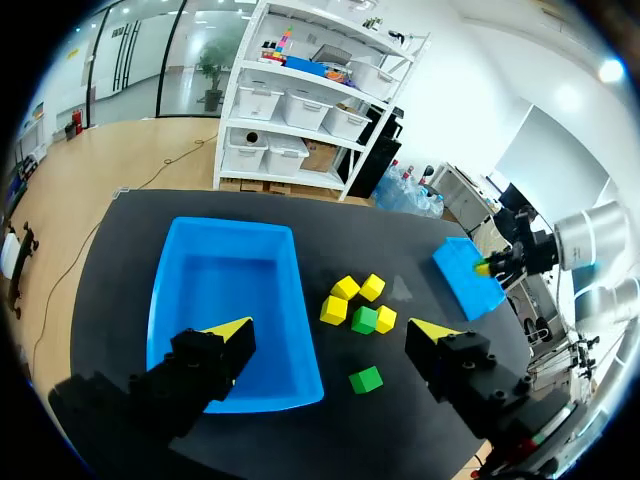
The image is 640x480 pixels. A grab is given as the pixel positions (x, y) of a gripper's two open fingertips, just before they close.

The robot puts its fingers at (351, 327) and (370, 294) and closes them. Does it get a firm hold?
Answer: No

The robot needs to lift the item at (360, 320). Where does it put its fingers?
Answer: [[368, 306], [374, 339]]

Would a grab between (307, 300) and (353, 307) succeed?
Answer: No

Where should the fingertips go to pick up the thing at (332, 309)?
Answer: [[314, 308], [346, 316]]

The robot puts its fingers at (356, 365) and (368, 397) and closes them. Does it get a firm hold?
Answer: Yes

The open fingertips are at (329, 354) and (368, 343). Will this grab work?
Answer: No

